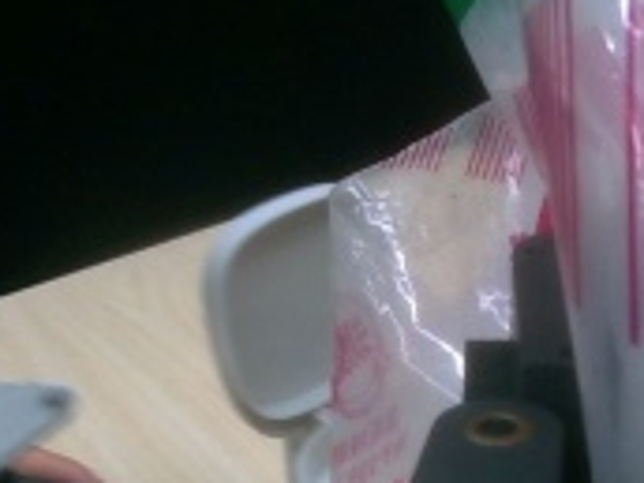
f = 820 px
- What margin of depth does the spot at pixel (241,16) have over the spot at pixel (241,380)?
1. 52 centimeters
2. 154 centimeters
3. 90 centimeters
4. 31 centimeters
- 1.
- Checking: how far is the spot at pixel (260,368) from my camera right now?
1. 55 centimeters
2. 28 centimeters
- 2.
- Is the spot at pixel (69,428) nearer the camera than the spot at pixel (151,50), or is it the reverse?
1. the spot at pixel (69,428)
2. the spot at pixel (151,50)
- 1.
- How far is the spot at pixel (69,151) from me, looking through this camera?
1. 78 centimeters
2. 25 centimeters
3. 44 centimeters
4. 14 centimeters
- 1.
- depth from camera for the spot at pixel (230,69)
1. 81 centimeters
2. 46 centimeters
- 1.
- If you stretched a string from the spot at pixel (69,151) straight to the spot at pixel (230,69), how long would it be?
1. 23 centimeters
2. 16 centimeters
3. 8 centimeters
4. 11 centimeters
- 2.
